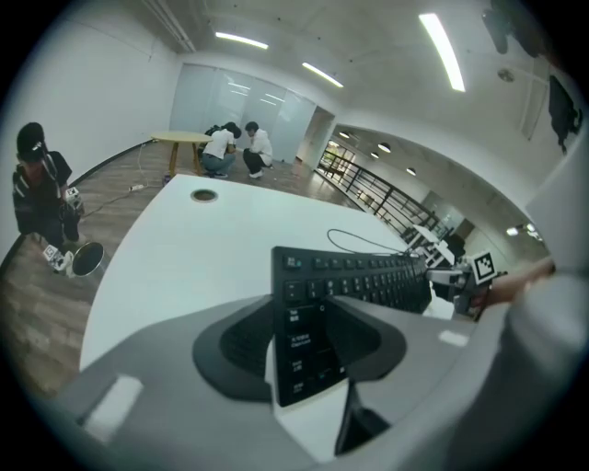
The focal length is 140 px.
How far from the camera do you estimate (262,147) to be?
6.540 feet

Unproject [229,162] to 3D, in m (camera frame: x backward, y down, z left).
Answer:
(-1.749, -0.989, 0.899)

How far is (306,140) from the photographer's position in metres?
4.838

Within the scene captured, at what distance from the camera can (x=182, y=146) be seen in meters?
2.474

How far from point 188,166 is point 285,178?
6.235 ft

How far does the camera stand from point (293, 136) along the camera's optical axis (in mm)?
3764

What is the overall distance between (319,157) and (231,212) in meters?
4.951

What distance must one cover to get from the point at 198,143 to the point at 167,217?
3.399 feet

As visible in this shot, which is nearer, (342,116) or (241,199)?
(241,199)

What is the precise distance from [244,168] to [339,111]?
3.730m

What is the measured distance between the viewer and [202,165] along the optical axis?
1.894 m

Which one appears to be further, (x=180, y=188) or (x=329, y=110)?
(x=329, y=110)

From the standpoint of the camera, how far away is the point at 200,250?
177mm

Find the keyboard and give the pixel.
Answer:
(359, 276)

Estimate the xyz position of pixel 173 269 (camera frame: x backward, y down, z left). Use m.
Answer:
(-0.137, 0.046, 0.147)

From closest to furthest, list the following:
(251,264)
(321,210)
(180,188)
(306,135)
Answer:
(251,264) < (180,188) < (321,210) < (306,135)

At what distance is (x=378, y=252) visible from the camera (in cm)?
38.1

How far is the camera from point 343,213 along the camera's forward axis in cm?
50.8
